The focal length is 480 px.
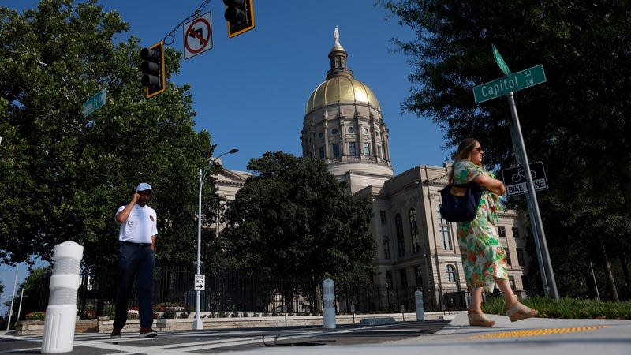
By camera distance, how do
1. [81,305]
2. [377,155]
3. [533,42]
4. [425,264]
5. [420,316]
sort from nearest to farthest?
1. [533,42]
2. [81,305]
3. [420,316]
4. [425,264]
5. [377,155]

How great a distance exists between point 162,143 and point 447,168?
148 feet

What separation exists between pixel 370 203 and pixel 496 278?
121 ft

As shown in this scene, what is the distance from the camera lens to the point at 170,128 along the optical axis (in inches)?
902

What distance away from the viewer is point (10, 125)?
59.8 ft

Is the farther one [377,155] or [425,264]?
[377,155]

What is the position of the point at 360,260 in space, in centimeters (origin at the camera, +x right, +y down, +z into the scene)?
(364, 668, 3822)

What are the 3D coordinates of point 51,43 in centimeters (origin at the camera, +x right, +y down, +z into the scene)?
(-1109, -562, 2000)

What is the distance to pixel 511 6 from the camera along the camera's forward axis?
1098 centimetres

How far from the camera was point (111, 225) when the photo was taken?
67.7ft

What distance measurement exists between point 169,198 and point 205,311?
19.7 feet

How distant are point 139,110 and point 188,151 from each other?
169 inches

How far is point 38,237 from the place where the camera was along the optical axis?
70.4 feet

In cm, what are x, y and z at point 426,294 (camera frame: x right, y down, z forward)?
(1084, 1146, 4656)

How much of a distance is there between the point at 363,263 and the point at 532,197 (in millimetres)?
30604

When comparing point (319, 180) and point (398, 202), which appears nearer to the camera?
point (319, 180)

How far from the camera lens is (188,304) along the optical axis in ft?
71.7

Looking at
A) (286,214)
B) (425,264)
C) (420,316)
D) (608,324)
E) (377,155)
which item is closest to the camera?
(608,324)

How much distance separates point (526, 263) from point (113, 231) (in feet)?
199

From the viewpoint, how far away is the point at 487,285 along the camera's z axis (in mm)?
4812

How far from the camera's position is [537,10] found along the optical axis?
422 inches

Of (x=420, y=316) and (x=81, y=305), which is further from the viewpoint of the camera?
(x=420, y=316)

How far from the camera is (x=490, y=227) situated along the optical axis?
490 centimetres
